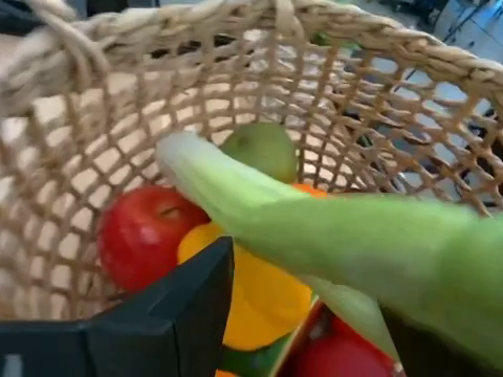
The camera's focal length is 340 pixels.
(1) For lining up with the yellow pepper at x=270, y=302, which lateral direction is correct for the gripper?
Solution: left
(2) is the red fruit at x=333, y=356 to the right of the robot's gripper?
Solution: yes
(3) what vertical direction in the picture gets the gripper closer to the yellow pepper, down or up?
Solution: down
